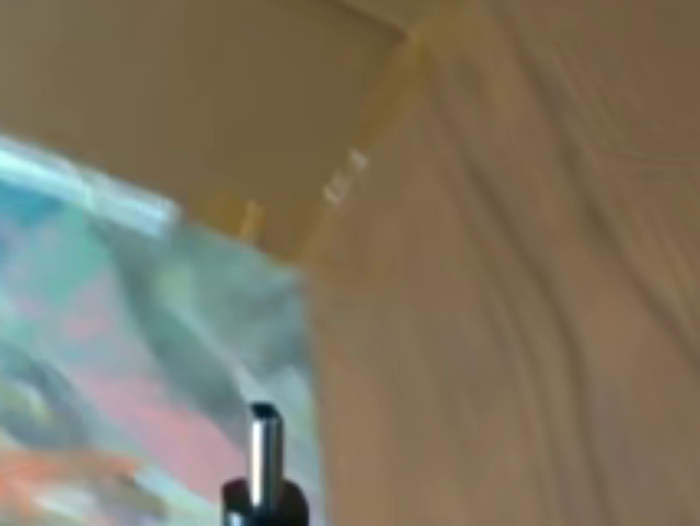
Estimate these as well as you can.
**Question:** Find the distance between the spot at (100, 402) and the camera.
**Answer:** 96.9 cm

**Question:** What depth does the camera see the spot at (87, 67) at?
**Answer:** 77.7 cm

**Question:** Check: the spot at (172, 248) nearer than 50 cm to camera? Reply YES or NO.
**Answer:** NO

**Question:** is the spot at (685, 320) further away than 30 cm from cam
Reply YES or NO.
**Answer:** YES

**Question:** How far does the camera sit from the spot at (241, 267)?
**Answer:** 90.6 cm

